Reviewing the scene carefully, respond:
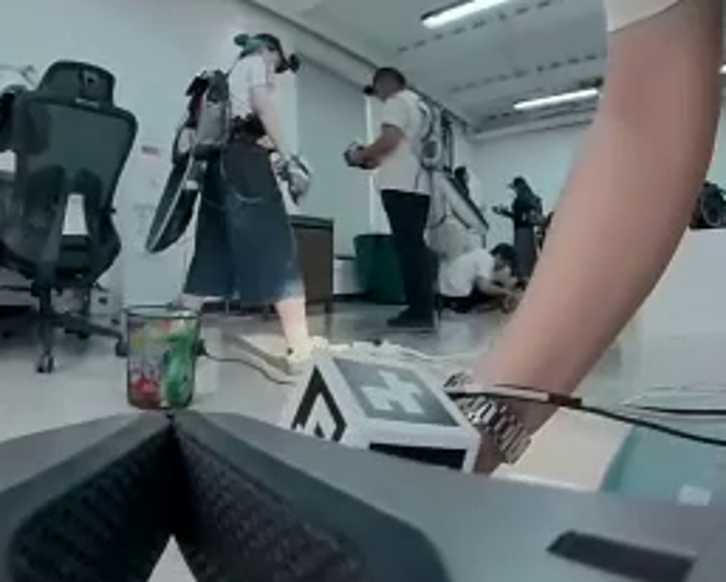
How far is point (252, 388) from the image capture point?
4.806 feet

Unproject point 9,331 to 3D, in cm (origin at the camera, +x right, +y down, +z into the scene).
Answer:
(-165.0, 27.9, 159.3)

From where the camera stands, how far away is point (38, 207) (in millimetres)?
1212

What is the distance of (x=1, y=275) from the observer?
57.37 inches

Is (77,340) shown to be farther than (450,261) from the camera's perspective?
No

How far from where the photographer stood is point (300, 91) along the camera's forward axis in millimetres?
4083

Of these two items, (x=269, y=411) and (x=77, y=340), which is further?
(x=77, y=340)

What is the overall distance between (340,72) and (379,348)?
356.5 cm

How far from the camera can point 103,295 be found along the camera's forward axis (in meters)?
2.177

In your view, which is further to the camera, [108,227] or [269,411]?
[108,227]

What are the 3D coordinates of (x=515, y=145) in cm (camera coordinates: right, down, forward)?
(239.2, -207.5, 659.2)

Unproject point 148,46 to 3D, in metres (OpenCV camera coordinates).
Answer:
(-1.448, -1.801, 2.497)

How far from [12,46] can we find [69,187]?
152.0 cm

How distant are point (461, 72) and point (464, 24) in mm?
1305

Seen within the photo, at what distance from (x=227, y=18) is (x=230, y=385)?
3224 millimetres

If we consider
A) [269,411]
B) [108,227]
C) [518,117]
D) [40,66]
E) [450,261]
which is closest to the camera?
[269,411]

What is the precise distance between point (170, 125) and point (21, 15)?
4.363 feet

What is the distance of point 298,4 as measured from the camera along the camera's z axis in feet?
11.629

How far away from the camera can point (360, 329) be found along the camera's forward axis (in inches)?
112.55

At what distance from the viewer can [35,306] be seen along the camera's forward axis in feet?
5.905

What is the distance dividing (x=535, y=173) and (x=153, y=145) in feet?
18.317

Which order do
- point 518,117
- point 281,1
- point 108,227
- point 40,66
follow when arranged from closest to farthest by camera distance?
1. point 108,227
2. point 40,66
3. point 281,1
4. point 518,117

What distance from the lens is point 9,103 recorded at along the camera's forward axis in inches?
41.82
